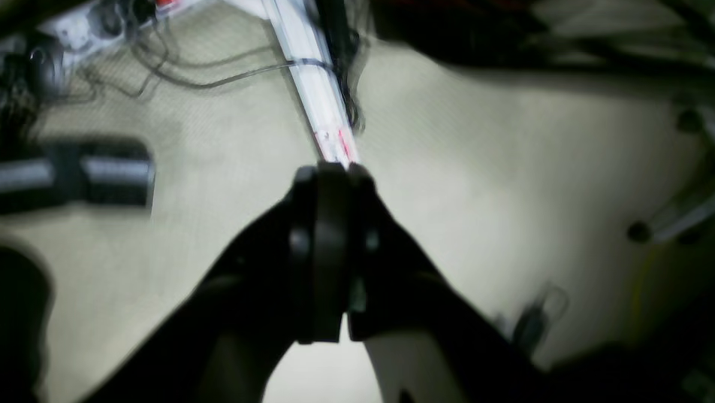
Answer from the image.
Range to point (x=170, y=110) (millimetres)?
=> 625
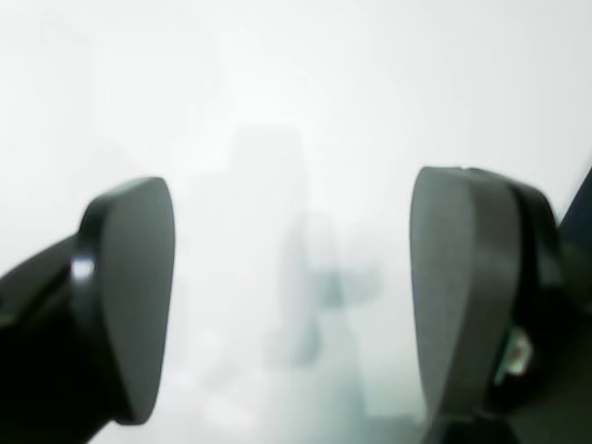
Range to point (x=29, y=227) (millimetres)?
=> 228
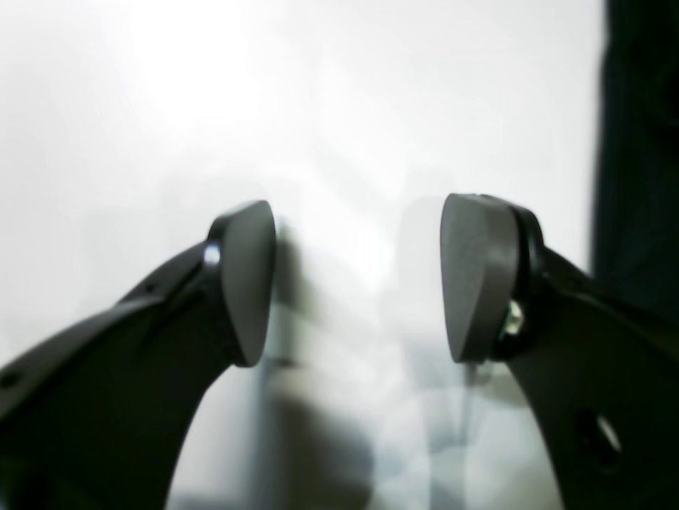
Range to point (x=6, y=248) (millimetres)?
=> 171
